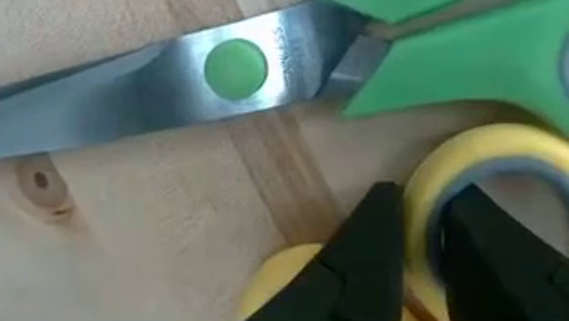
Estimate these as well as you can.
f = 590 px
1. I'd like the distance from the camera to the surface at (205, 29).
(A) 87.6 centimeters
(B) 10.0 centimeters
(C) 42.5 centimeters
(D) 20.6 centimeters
(B)
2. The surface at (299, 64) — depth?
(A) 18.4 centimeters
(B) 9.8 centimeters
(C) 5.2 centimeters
(B)
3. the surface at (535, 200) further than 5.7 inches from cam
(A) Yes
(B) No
(B)
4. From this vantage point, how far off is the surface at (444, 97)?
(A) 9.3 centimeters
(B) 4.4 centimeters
(A)
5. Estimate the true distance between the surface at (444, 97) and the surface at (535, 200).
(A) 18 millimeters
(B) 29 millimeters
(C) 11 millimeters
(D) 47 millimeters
(B)
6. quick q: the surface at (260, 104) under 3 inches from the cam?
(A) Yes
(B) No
(B)
